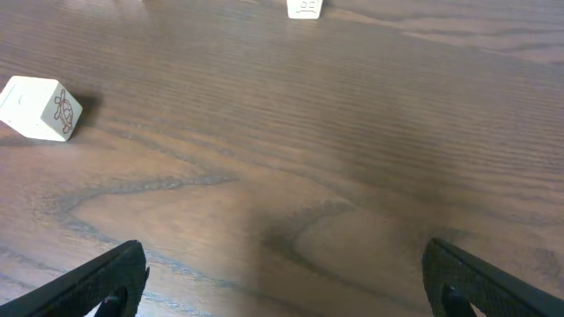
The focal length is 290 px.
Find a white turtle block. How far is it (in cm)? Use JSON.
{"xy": [40, 108], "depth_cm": 17.5}
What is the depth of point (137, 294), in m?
0.092
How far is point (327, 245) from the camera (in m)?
0.179
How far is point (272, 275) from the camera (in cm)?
16.9
